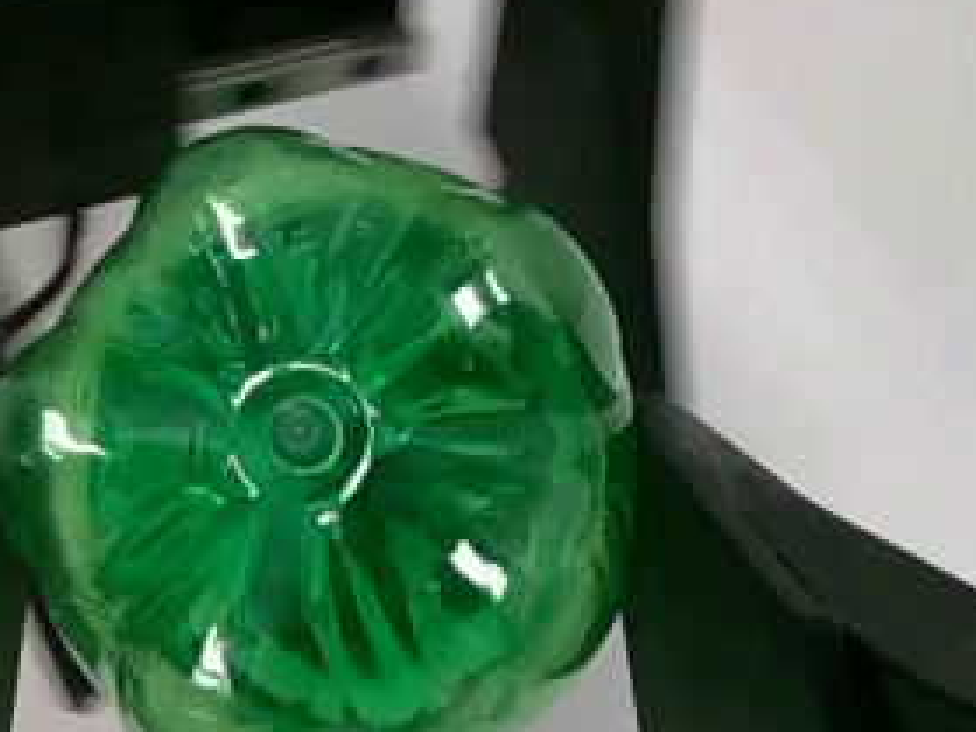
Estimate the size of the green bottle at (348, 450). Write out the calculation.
Actual span ≈ 6.0 cm
Edge pixels: (131, 726), (534, 214)
Apparent span = √((534 - 131)² + (726 - 214)²) = 652 px
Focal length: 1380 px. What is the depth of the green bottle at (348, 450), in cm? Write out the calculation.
Distance from the camera = focal length × actual span / apparent span = 1380 × 6.0 / 652 = 12.7 cm
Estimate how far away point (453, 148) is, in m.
0.65
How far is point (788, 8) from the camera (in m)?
0.61
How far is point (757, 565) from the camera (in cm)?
9.5
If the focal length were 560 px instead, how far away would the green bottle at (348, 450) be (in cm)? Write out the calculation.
Distance from the camera = focal length × actual span / apparent span = 560 × 6.0 / 652 = 5.2 cm
